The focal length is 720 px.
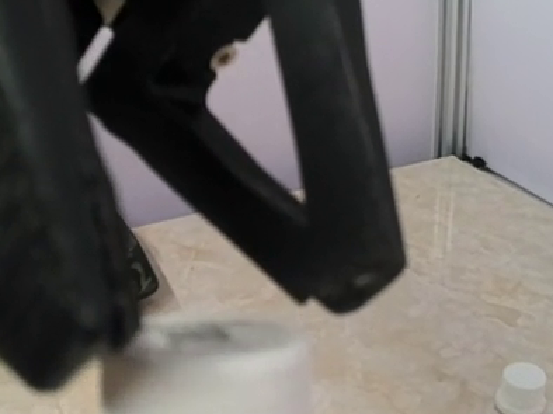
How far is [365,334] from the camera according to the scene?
0.606 metres

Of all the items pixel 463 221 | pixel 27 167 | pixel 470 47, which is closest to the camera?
pixel 27 167

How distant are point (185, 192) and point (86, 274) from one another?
6.7cm

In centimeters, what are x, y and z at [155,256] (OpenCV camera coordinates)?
(-12.8, 5.2, 74.5)

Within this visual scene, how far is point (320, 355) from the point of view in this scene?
0.581m

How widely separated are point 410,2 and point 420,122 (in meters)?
0.171

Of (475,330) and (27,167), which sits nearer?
(27,167)

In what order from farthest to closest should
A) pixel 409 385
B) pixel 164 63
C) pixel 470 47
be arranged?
pixel 470 47
pixel 409 385
pixel 164 63

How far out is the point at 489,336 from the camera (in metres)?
0.595

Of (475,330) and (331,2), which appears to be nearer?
(331,2)

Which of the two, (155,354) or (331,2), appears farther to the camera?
(331,2)

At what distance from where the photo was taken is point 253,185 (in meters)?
0.117

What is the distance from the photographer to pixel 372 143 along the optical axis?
10.1 cm

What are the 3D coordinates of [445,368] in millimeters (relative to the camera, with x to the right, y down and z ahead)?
(135, 128, 559)

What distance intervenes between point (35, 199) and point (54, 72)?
0.012 metres

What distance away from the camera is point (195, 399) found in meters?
0.073

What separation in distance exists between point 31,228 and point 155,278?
603 mm

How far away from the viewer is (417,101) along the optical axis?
3.230ft

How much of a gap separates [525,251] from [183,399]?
703 millimetres

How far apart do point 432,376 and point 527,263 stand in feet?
0.697

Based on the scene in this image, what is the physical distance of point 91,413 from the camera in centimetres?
52.1

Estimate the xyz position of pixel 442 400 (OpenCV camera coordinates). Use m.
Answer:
(0.126, 0.144, 0.524)

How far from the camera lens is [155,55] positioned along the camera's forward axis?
0.429 feet
